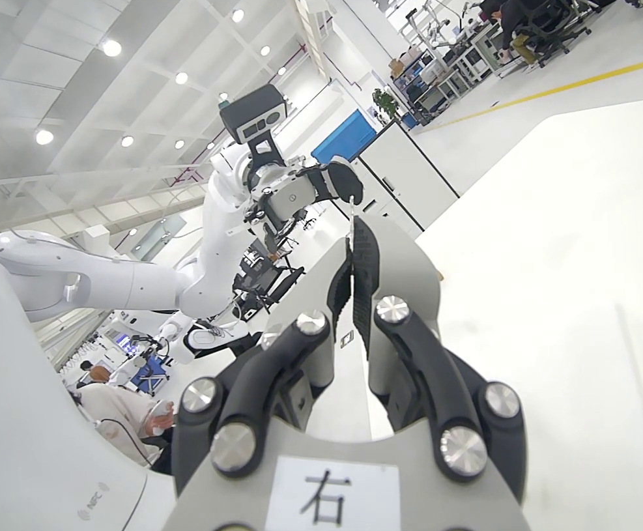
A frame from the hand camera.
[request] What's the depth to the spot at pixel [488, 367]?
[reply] about 0.32 meters
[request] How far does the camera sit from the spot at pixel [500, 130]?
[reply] about 2.93 meters
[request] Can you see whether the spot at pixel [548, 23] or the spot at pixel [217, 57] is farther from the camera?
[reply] the spot at pixel [217, 57]
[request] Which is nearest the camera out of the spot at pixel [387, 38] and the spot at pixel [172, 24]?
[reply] the spot at pixel [172, 24]
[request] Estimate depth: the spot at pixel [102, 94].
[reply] about 3.75 meters
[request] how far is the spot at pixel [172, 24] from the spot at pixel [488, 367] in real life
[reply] about 5.00 meters
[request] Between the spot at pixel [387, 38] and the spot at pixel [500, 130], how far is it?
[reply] about 2.69 meters
